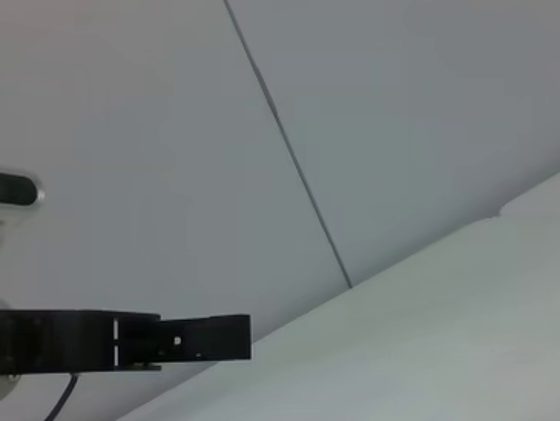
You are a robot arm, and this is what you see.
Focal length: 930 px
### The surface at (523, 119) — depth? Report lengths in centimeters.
100.8 cm

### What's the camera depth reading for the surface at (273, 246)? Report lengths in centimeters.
93.7 cm

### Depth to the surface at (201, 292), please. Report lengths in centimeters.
91.7 cm

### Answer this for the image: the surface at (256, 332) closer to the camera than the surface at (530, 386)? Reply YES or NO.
NO

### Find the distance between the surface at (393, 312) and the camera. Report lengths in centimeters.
80.7 cm

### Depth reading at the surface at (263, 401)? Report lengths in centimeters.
73.6 cm

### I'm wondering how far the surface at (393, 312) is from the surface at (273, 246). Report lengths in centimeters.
17.6 cm

